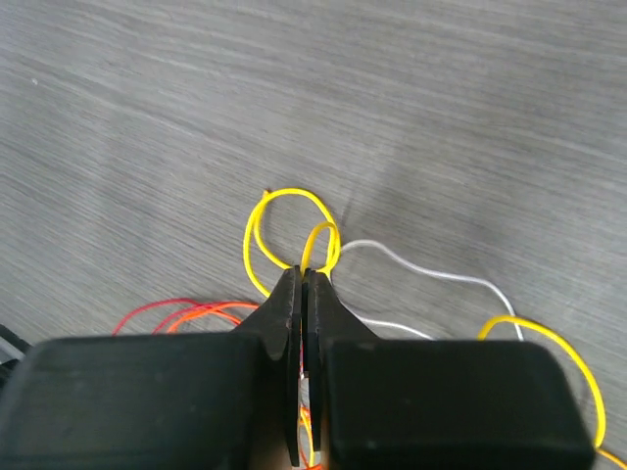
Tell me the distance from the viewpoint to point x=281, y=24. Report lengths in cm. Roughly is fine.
20
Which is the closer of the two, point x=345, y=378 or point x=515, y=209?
point x=345, y=378
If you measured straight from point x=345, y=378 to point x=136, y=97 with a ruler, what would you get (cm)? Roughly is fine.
26
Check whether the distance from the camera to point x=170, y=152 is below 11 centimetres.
no
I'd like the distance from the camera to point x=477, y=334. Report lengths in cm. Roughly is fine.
19
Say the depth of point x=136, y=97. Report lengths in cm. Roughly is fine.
24
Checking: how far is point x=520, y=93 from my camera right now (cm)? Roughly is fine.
17
